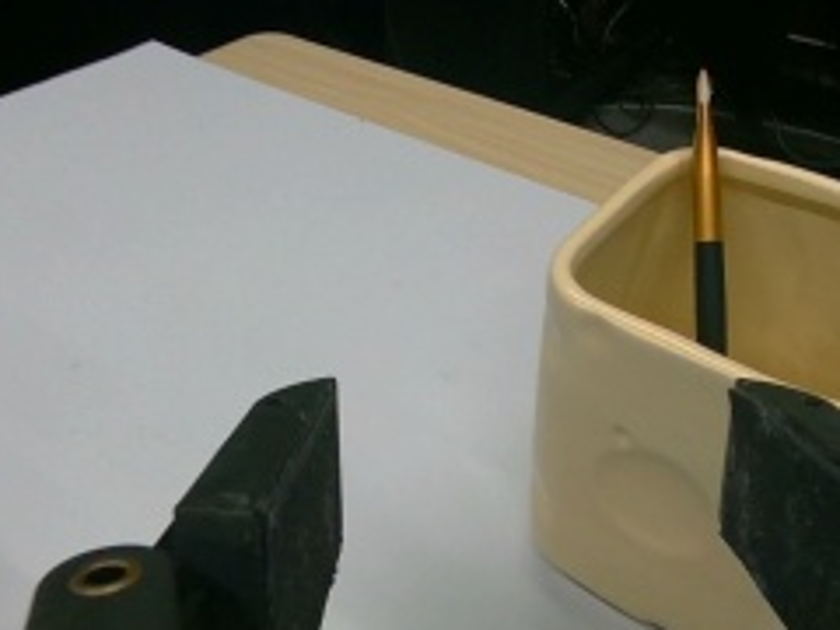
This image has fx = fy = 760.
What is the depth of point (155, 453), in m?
0.275
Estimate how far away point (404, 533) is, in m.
0.250
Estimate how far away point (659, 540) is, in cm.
18.8
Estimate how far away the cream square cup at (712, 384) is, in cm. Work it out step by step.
Physical span ≈ 12.7 cm
Opposite edges: (597, 593), (826, 179)
Span in the image = √((826 - 597)² + (593 - 179)²) = 473 px
Depth = focal length × physical span / span in the image = 760 × 12.7 / 473 = 20.4 cm
